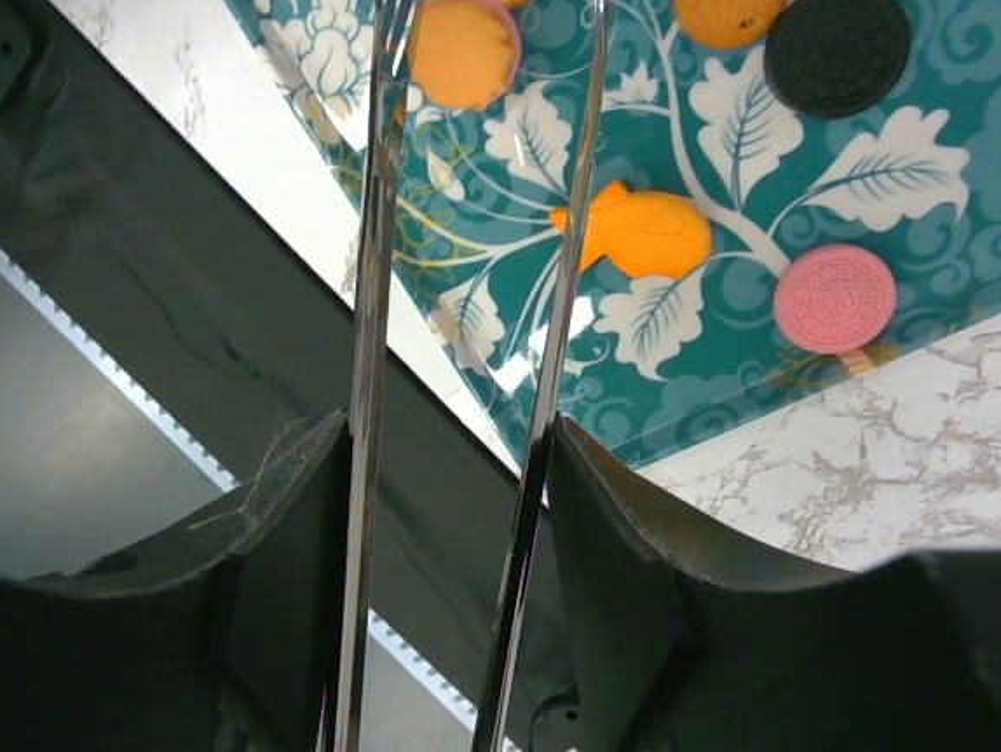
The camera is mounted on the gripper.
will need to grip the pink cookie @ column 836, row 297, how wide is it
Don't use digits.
Forty-five millimetres.
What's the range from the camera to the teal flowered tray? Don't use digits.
Two hundred ninety-seven millimetres.
